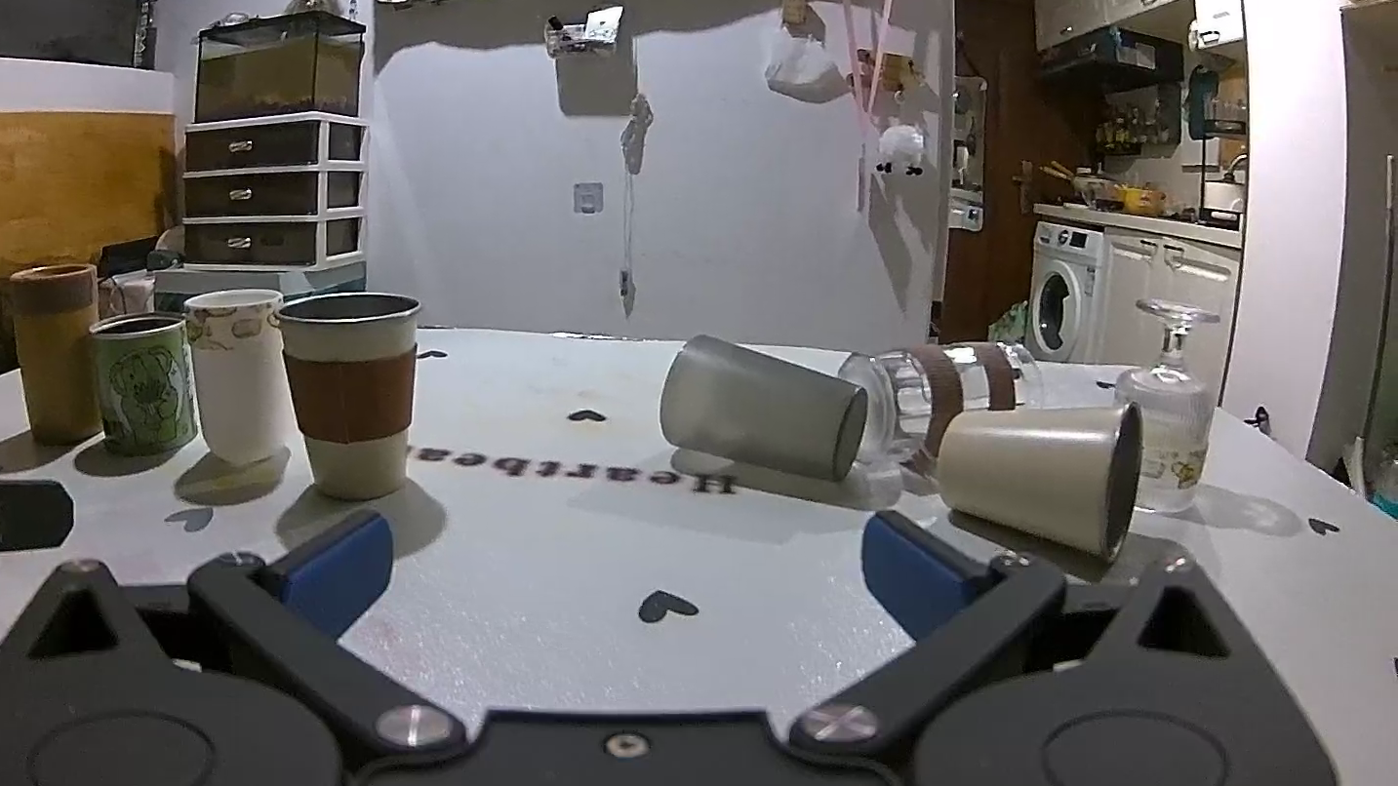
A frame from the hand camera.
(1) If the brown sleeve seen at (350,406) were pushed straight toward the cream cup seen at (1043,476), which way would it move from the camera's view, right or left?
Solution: right
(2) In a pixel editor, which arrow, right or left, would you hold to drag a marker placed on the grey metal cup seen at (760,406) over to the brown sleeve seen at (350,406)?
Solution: left
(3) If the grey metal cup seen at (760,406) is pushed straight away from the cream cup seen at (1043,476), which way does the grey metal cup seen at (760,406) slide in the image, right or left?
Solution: left
